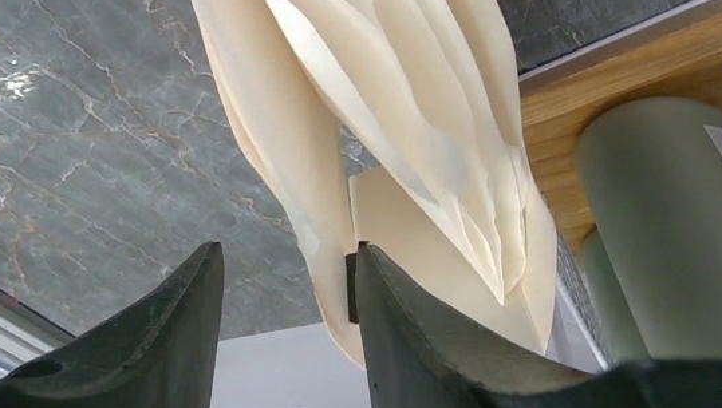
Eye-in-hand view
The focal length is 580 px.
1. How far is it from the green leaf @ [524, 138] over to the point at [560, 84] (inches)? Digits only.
Not visible.
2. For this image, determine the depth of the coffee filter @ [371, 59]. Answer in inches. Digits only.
5.6
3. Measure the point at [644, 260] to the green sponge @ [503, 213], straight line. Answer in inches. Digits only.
No green sponge visible.
